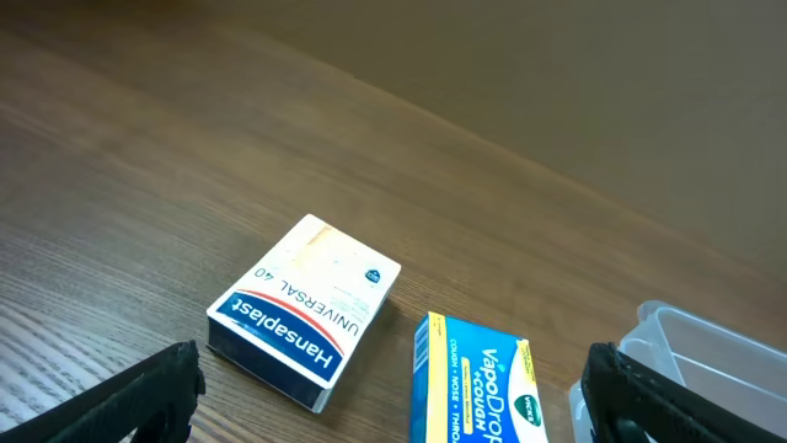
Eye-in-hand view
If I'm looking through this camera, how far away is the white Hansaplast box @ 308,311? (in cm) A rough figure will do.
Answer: About 23 centimeters.
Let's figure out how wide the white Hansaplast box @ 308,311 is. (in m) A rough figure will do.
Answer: About 0.08 meters.
